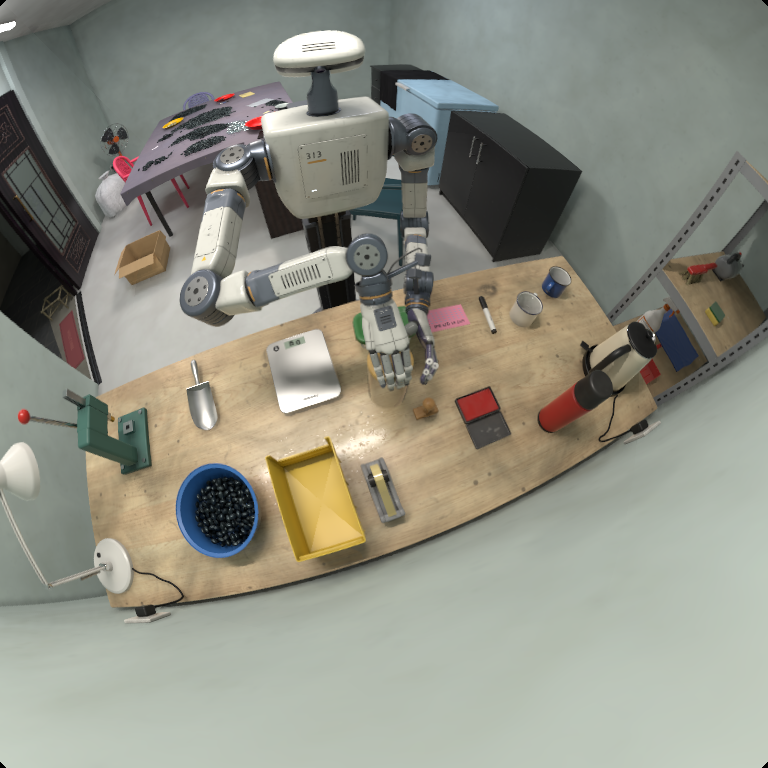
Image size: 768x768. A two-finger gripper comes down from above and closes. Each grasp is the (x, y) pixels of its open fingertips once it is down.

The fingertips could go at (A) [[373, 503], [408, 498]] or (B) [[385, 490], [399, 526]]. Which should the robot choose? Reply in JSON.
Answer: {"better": "A", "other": "finger_hits_object"}

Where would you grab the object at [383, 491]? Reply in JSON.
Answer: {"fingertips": [[367, 494], [396, 483]]}

